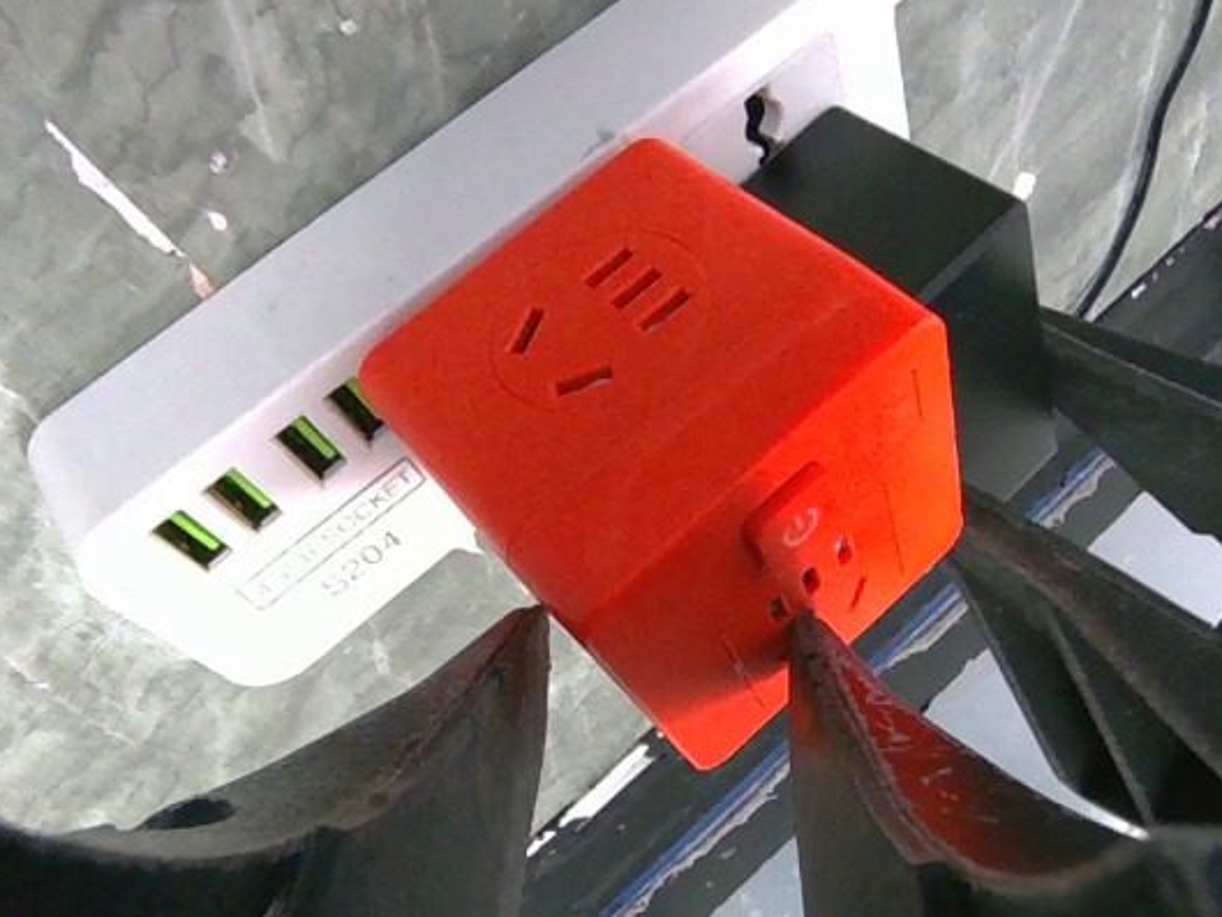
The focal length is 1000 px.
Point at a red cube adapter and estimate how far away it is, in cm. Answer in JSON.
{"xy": [654, 416], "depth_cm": 12.2}
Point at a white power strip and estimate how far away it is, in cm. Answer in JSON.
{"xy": [259, 416], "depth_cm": 14.3}
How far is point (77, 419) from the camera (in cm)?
15.2
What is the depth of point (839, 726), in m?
0.10
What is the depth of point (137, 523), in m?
0.14
